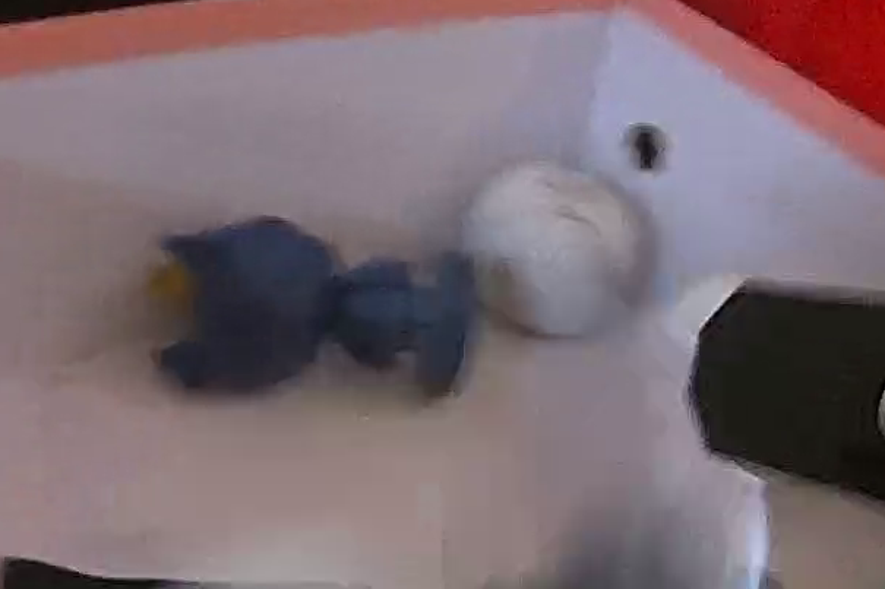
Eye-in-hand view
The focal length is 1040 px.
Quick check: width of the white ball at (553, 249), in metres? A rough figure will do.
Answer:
0.07 metres
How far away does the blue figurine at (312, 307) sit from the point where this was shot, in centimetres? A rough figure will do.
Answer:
34 centimetres
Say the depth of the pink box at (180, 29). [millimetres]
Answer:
294 millimetres
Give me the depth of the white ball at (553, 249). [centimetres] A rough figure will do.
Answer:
38 centimetres
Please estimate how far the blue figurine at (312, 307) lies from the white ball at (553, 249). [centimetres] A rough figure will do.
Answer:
10 centimetres
